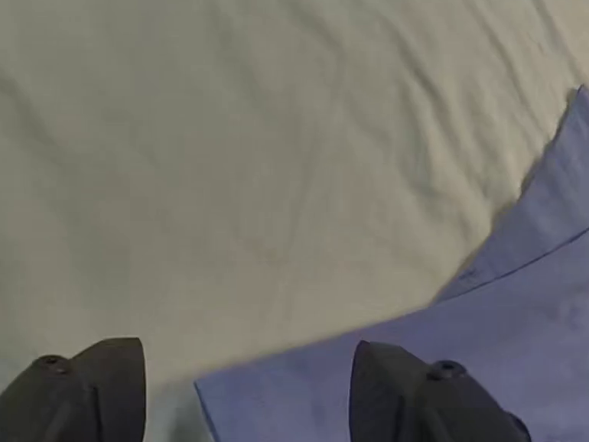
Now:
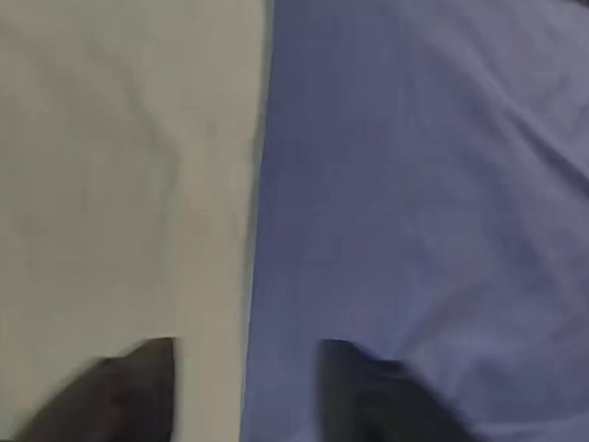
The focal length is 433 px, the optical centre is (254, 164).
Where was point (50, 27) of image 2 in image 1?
[86, 143]
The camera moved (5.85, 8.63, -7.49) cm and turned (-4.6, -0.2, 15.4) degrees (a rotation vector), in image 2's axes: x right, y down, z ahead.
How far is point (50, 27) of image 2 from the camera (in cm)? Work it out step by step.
In image 1: (86, 143)
Lens distortion: too large to triangulate
Depth ≈ 25.6 cm
